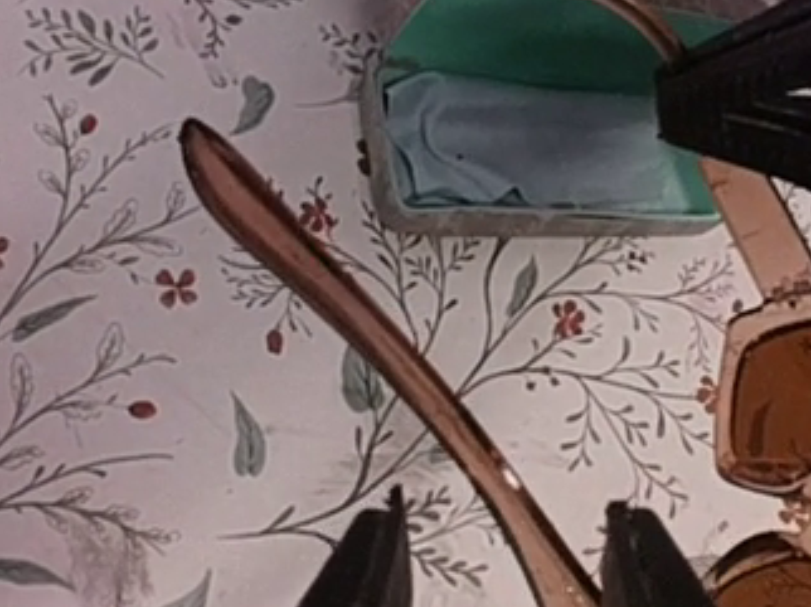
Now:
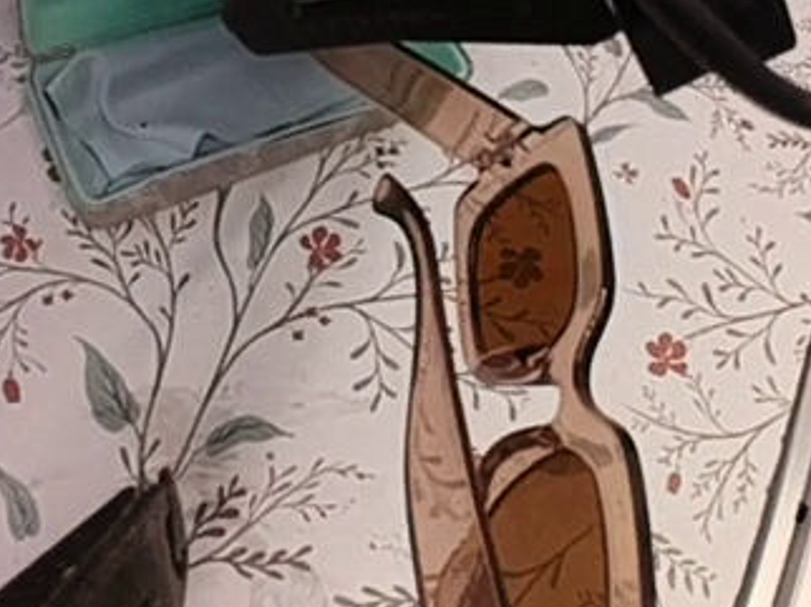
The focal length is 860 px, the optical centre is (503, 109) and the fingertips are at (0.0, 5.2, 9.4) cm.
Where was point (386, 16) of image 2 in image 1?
[790, 157]
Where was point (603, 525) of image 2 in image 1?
out of view
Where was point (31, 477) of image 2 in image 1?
[268, 423]
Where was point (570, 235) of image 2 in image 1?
out of view
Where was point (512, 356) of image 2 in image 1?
[773, 467]
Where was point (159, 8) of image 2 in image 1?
[509, 63]
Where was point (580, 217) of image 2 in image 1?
out of view
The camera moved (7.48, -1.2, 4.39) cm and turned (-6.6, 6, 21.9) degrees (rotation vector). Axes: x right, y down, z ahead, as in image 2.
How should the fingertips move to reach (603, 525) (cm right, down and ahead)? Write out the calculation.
In image 1: out of view, so can't triangulate
Depth by eye ≈ 13.3 cm
Right of the camera ≈ 1.7 cm
Down from the camera ≈ 7.0 cm
From the fingertips = (right, down, depth) - fingertips = (1.7, 7.0, 13.3) - (0.0, 5.2, 9.4) = (1.7, 1.8, 3.9) cm
Would closing now pinch that exact spot? no
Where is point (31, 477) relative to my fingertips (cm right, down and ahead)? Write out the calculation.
In image 1: (268, 423)
Lens distortion: too large to triangulate
Depth by eye ≈ 20.7 cm
Right of the camera ≈ -13.6 cm
Down from the camera ≈ 10.6 cm
From the fingertips = (right, down, depth) - fingertips = (-13.6, 10.6, 20.7) - (0.0, 5.2, 9.4) = (-13.6, 5.4, 11.3) cm
Would closing now pinch that exact spot? no
